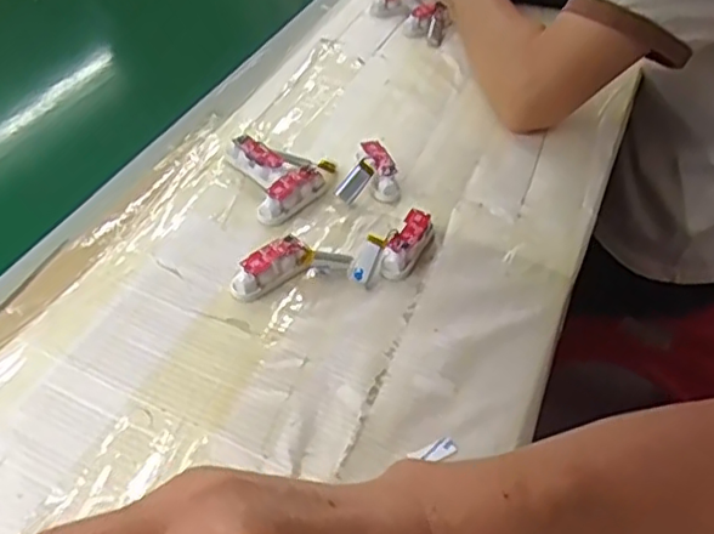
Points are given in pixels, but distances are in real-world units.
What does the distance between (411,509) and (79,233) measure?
1.159 feet

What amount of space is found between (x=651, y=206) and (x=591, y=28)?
277mm

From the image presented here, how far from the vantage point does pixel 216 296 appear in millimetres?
484

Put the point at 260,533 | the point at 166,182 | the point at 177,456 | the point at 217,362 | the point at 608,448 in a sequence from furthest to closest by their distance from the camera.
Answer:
1. the point at 166,182
2. the point at 217,362
3. the point at 177,456
4. the point at 608,448
5. the point at 260,533

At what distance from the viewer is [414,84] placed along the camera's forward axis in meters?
0.684

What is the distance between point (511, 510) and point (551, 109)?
0.436 meters

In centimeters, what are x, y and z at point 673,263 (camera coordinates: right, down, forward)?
(34.4, -0.3, 80.7)

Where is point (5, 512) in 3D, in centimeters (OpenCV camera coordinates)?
(-17.5, 12.3, 37.0)

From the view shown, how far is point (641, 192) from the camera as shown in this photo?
0.805 metres

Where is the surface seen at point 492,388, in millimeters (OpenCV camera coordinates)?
(82, 74, 448)

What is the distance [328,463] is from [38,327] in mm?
198

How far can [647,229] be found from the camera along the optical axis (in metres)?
0.797

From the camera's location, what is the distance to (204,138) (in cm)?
60.1

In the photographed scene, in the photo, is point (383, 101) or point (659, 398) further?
point (659, 398)

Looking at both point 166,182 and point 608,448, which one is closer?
point 608,448

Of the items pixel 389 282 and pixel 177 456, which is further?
pixel 389 282

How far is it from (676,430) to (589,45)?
1.239ft

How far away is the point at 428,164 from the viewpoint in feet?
1.958

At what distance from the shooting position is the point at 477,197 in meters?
0.573

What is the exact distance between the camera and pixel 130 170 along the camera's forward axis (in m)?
0.572

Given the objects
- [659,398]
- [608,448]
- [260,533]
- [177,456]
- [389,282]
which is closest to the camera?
[260,533]

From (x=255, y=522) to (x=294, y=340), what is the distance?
10.07 inches

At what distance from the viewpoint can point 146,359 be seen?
44.2cm
